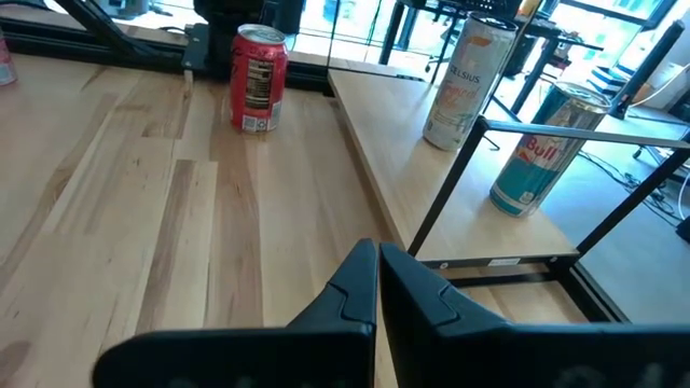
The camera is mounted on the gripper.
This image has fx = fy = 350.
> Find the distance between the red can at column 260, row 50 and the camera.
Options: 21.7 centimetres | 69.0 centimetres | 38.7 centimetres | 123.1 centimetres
38.7 centimetres
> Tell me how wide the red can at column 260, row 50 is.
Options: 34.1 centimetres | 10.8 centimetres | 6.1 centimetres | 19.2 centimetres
6.1 centimetres
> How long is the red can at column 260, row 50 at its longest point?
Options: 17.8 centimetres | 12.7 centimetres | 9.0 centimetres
12.7 centimetres
